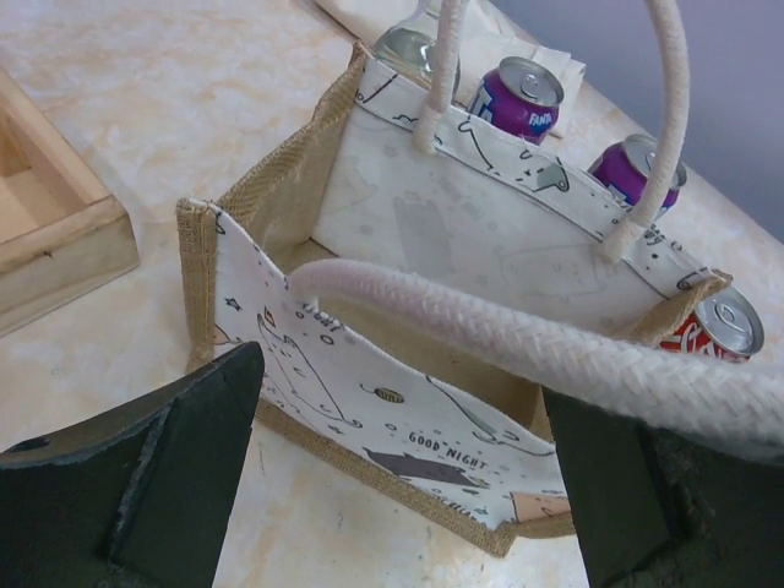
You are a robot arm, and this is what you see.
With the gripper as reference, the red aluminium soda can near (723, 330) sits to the right.
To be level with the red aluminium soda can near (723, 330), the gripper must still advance 8 centimetres.
